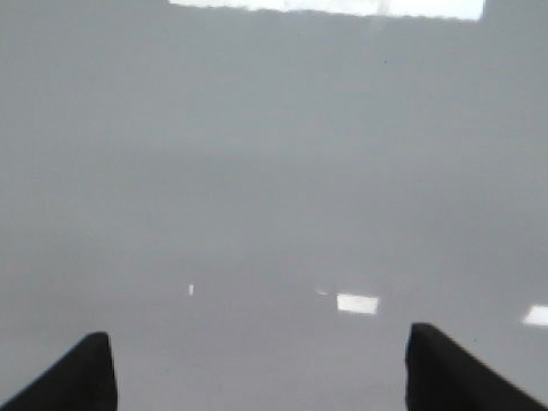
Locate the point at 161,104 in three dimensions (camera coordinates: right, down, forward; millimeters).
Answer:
(-59, -53, 292)

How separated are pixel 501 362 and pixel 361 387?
0.243 feet

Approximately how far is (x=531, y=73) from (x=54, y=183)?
25.5cm

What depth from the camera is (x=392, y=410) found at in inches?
11.39

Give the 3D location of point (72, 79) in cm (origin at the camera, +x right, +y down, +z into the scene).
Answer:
(-10.4, -6.5, 29.1)

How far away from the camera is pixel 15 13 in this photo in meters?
0.290

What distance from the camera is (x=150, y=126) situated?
292mm

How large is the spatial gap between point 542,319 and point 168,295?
0.639 feet

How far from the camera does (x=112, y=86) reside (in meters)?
0.291

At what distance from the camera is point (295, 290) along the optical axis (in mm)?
291

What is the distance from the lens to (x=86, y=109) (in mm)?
291

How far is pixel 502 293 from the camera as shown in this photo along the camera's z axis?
0.294 m

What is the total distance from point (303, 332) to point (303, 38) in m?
0.154

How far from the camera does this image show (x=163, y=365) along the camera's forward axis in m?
0.287

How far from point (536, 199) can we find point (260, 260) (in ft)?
0.483

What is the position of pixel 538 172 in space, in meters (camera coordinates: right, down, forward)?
(0.138, -0.017, 0.297)

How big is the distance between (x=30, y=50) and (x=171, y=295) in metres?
0.146

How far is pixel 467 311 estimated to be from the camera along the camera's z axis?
0.961 ft
